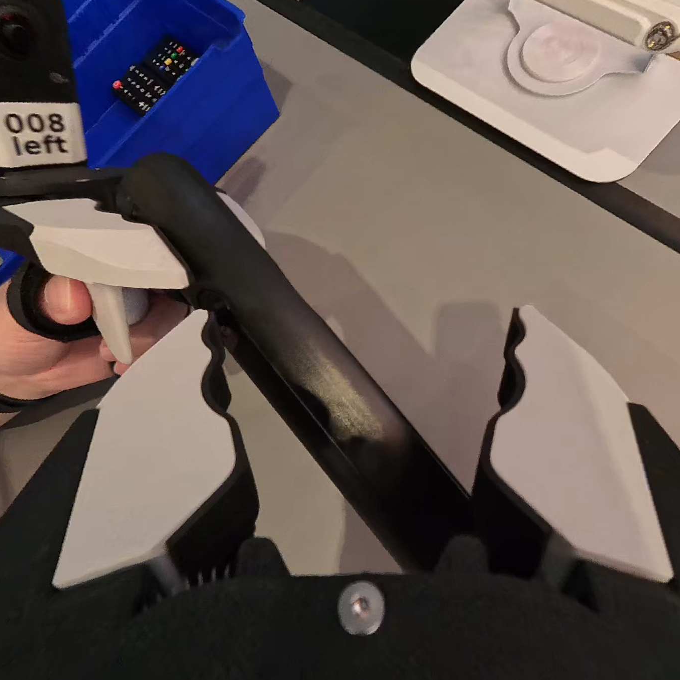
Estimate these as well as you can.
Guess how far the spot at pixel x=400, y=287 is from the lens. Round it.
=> roughly 33cm
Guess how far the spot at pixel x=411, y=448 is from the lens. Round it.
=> roughly 12cm
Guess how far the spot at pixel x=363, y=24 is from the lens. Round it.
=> roughly 40cm
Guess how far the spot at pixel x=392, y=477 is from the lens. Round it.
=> roughly 12cm
